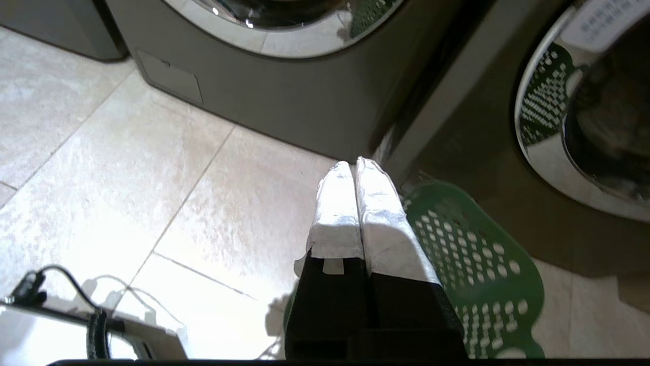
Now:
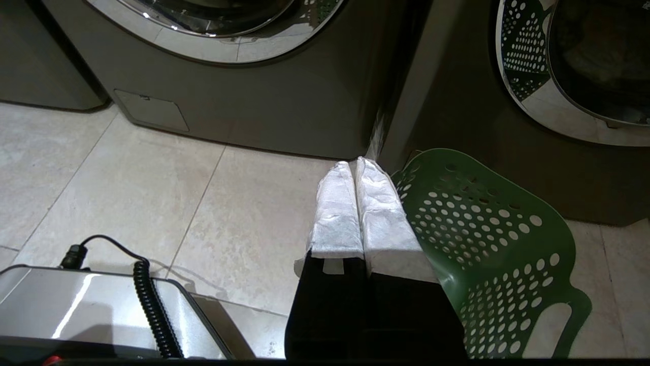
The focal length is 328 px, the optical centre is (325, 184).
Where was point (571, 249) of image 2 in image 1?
[539, 300]
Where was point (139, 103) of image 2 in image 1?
[159, 67]
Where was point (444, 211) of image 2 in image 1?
[432, 236]
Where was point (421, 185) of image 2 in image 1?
[418, 208]
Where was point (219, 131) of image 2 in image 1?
[232, 110]
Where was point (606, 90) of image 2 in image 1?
[608, 161]
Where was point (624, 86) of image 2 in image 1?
[626, 161]
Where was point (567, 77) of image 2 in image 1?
[575, 142]
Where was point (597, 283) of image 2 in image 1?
[557, 326]
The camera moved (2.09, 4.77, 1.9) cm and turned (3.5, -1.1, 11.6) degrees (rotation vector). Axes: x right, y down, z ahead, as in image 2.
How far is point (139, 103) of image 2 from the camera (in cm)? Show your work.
In image 1: (159, 67)
Lens distortion: small
With the camera's turn undone = (159, 67) rotated by (-3.5, 1.1, -11.6) degrees = (152, 124)
Shift in y = 124 - 103 = 21 px
Pixels from centre = 124 - 184 = -60 px
Depth = (focal length × move down - pixels from centre × move ahead) / shift = (328 × 4.77 - (-60) × 1.9) / 21 = (1564.56 - (-114)) / 21 = 1678.56 / 21 = 79.9 cm
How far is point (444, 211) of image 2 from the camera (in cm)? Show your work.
In image 1: (432, 236)
Lens distortion: small
With the camera's turn undone = (432, 236) rotated by (-3.5, 1.1, -11.6) degrees = (451, 233)
Shift in y = 233 - 211 = 22 px
Pixels from centre = 233 - 184 = 49 px
Depth = (focal length × move down - pixels from centre × move ahead) / shift = (328 × 4.77 - 49 × 1.9) / 22 = (1564.56 - 93.1) / 22 = 1471.46 / 22 = 66.9 cm
